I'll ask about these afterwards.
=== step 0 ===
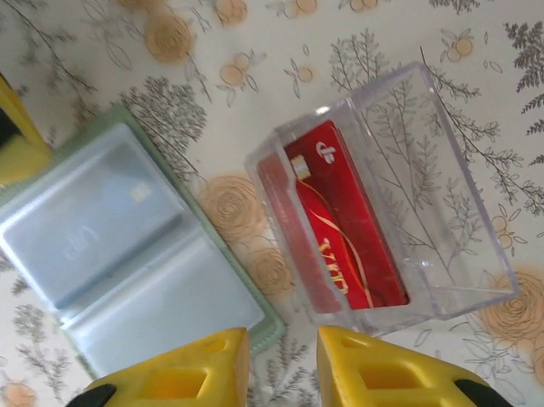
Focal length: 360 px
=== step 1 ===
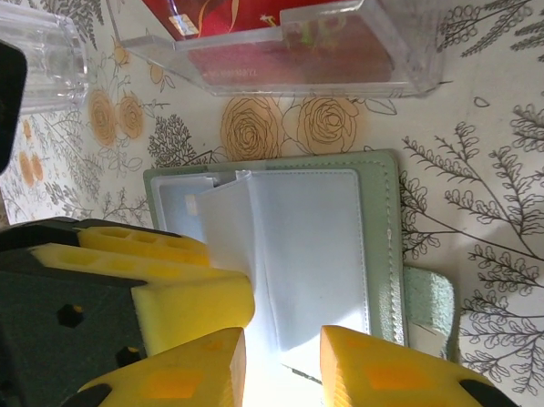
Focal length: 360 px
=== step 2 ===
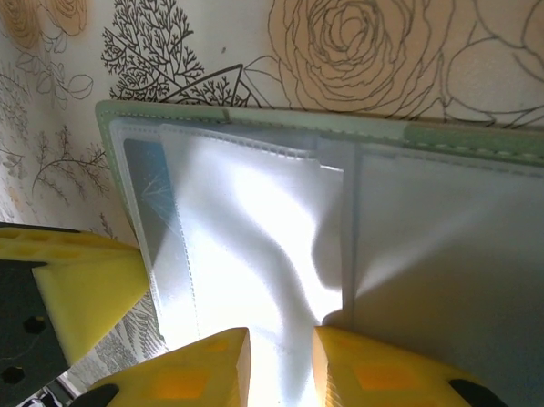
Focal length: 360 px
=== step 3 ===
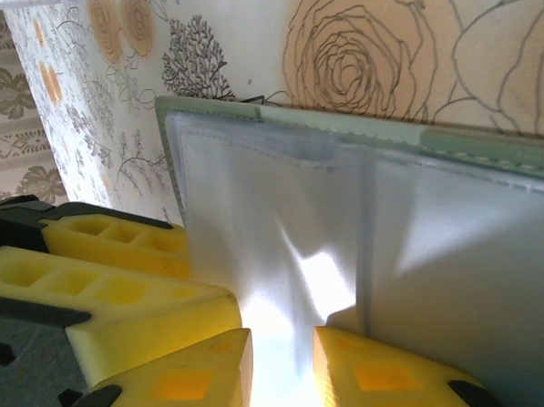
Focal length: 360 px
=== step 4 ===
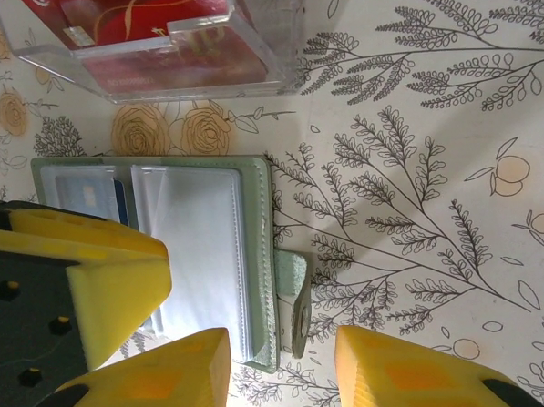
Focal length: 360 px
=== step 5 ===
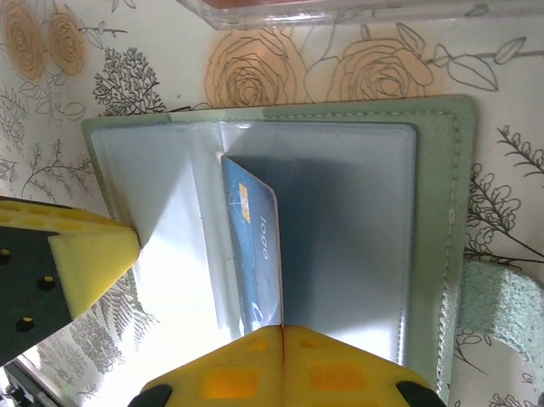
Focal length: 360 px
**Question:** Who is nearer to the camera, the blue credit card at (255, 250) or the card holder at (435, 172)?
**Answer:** The card holder.

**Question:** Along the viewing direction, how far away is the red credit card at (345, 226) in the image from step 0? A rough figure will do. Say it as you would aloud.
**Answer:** Six inches.

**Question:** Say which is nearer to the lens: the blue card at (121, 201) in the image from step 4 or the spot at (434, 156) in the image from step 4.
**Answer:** The spot at (434, 156) in the image from step 4.

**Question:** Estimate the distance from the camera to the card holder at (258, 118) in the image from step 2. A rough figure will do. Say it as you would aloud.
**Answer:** Three inches.

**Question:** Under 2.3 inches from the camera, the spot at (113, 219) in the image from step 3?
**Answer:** No.

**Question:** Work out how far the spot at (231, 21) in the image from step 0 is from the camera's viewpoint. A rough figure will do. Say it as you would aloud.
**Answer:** Eight inches.

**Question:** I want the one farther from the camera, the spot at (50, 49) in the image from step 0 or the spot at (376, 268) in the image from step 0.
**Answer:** The spot at (50, 49) in the image from step 0.

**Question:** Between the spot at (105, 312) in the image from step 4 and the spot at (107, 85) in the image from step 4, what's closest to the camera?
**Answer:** The spot at (105, 312) in the image from step 4.

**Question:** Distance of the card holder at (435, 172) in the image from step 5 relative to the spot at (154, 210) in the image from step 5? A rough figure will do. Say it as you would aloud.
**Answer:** Five inches.

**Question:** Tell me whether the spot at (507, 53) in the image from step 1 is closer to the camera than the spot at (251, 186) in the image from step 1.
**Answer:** Yes.

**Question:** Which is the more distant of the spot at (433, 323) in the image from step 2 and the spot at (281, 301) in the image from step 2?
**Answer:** The spot at (281, 301) in the image from step 2.

